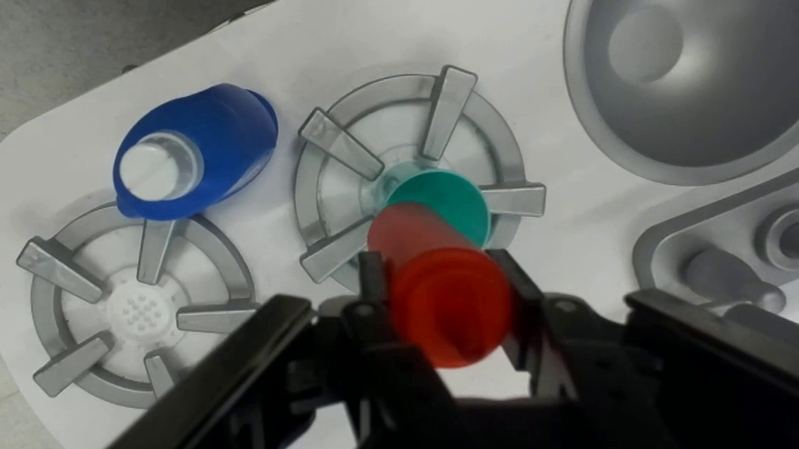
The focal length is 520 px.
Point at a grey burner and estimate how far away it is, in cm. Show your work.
Position in the image: (125, 337)
Endpoints: (34, 319), (252, 287)
Apparent size = sqrt((252 - 34)**2 + (319 - 287)**2) = 220 px
True size ~ 13.2 cm
Depth = focal length * true size / apparent size = 520 * 13.2 / 220 = 31.2 cm
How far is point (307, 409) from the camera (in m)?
0.121
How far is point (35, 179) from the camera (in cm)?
29.7
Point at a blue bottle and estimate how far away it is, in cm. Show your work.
Position in the image: (195, 152)
Endpoints: (175, 99), (212, 205)
Apparent size = sqrt((212 - 175)**2 + (205 - 99)**2) = 112 px
True size ~ 4.3 cm
Depth = focal length * true size / apparent size = 520 * 4.3 / 112 = 20.0 cm
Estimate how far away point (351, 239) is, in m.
0.283
